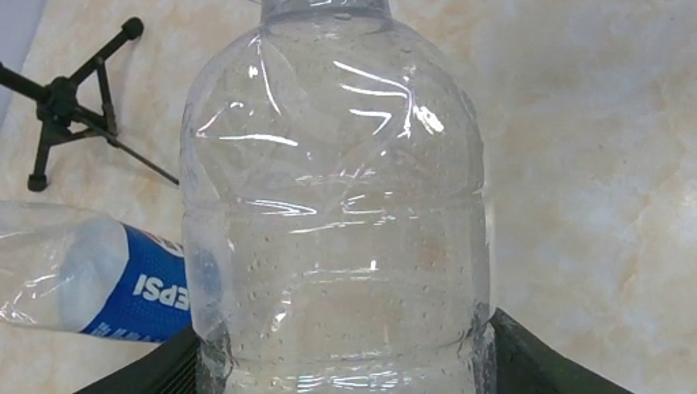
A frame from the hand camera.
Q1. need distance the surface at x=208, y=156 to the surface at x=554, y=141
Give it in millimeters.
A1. 300 millimeters.

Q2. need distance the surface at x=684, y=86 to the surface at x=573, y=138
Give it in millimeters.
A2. 64 millimeters.

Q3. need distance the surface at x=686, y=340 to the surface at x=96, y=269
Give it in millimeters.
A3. 301 millimeters.

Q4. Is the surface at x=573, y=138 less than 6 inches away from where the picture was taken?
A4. No.

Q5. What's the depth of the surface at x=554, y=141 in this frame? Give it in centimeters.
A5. 35.9 centimeters.

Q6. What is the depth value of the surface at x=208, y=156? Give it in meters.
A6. 0.099 meters.

